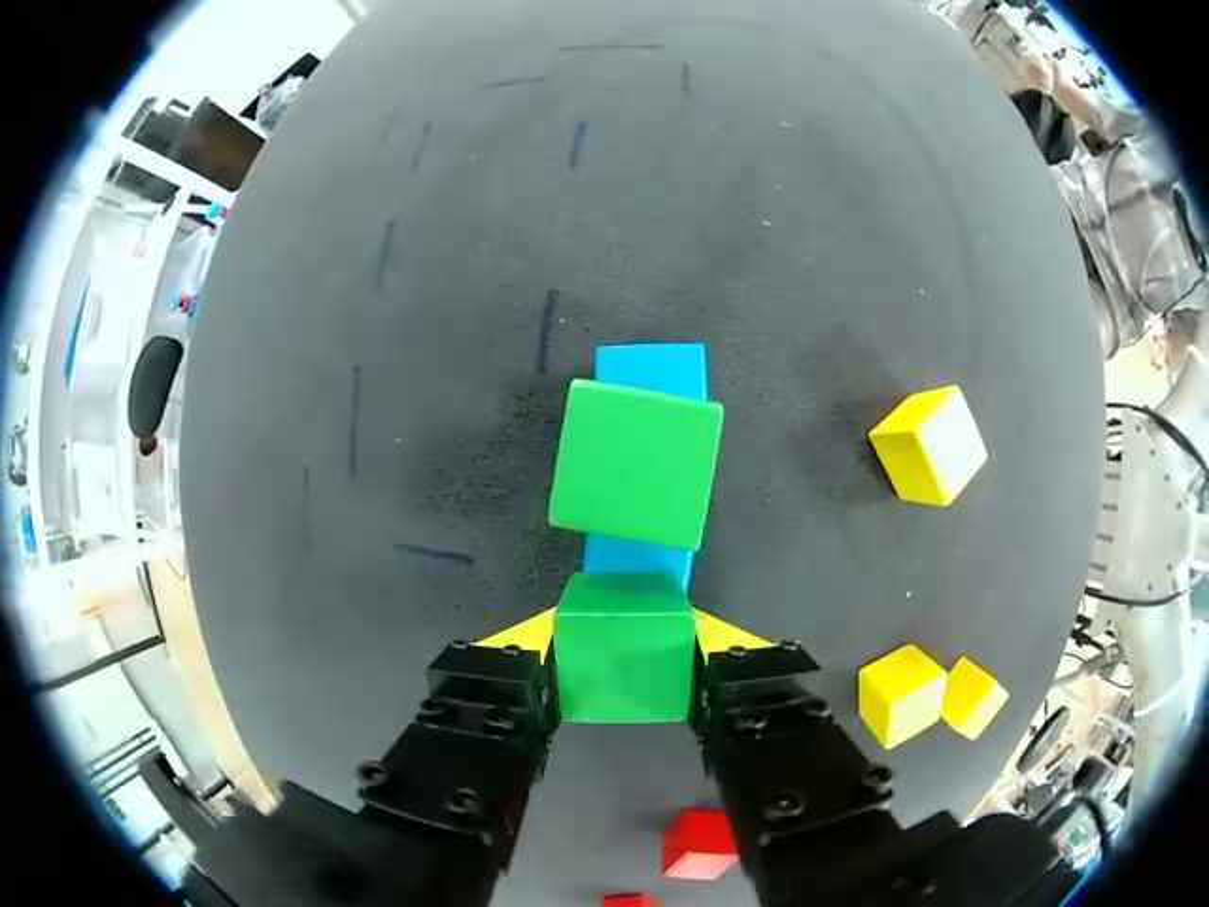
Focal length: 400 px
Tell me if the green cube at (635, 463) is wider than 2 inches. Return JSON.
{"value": false}
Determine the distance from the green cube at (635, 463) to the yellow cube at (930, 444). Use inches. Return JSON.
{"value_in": 3.9}
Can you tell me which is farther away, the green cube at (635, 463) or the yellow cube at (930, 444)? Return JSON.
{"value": "yellow cube"}
